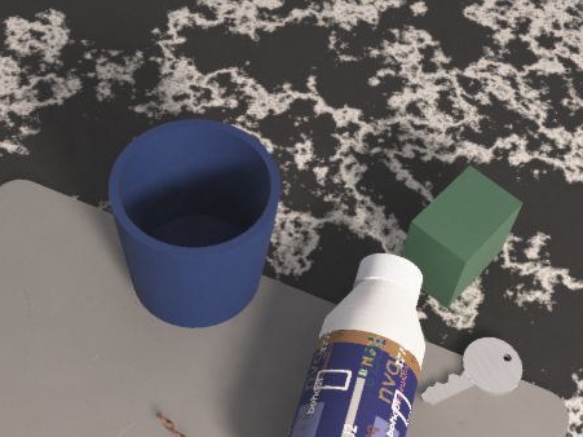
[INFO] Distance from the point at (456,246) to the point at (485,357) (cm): 6 centimeters
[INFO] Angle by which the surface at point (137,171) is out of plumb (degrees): 4 deg
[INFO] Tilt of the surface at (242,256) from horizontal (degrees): 86 deg
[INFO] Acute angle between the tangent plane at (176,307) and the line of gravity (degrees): 5 deg
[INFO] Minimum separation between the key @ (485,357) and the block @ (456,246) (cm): 2 centimeters
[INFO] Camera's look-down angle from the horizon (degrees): 55 deg
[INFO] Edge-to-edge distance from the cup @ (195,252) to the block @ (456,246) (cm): 6 centimeters
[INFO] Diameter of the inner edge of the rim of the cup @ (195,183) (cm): 6 centimeters
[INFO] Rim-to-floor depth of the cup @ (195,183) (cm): 6 centimeters
